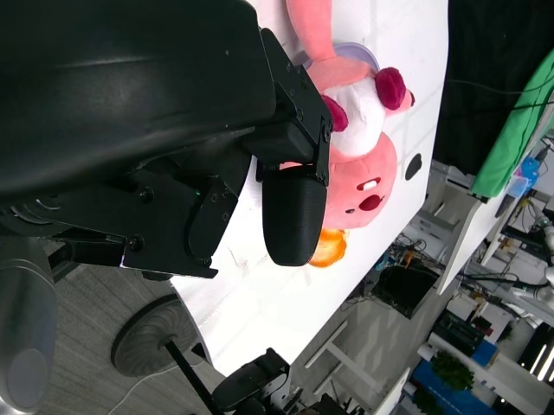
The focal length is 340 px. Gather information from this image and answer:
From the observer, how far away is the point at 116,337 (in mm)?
1304

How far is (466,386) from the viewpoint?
19.496 feet

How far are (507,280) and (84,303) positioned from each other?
2577 millimetres

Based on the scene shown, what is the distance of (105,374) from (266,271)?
125.3 centimetres

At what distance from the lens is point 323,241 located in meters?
0.480

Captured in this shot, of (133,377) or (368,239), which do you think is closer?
(368,239)

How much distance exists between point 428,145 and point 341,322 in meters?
2.804

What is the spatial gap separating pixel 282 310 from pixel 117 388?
1268 mm

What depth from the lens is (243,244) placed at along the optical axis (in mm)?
408

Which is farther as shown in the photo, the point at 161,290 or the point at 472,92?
the point at 161,290

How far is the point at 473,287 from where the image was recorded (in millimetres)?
2646

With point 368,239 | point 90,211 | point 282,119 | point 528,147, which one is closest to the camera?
point 90,211

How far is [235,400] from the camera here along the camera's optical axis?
0.893 ft

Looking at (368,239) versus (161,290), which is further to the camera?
(161,290)

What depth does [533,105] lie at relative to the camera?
0.799m

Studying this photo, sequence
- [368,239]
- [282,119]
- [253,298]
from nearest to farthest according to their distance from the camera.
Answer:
[282,119] < [253,298] < [368,239]

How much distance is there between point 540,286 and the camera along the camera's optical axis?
2.191 meters

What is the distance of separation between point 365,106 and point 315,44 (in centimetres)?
7.3

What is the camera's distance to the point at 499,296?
2.450 metres

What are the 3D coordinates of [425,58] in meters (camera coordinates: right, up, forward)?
(0.222, 0.231, 0.525)

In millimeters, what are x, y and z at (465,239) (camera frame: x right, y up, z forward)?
(662, -114, 1231)

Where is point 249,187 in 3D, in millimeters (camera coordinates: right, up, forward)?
(-34, 22, 369)

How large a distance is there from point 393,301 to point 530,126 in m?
2.383
